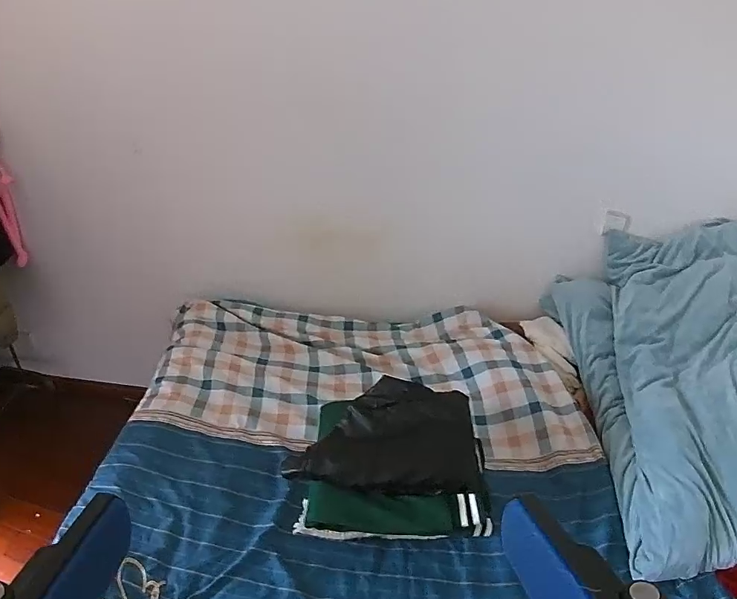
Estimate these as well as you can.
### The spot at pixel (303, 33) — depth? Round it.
around 97 cm

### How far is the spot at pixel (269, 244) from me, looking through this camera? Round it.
around 127 cm

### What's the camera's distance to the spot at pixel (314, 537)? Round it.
around 72 cm

